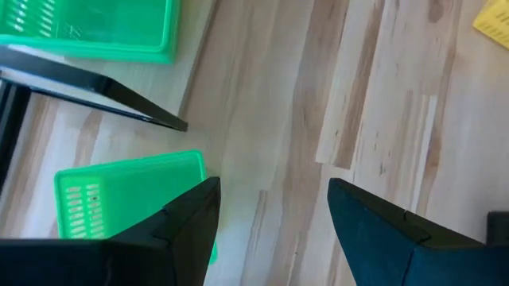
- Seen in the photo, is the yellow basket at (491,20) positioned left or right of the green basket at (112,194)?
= right
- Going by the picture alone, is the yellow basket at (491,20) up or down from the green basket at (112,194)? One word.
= up
